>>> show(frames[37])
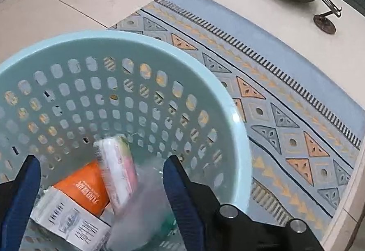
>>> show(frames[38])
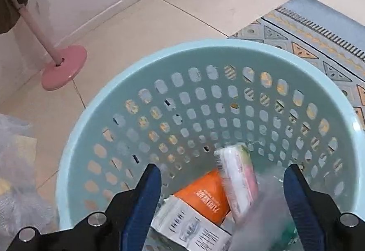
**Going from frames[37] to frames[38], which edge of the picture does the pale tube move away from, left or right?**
left

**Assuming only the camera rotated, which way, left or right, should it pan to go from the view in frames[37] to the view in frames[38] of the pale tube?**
left

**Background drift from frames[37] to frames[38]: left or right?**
right

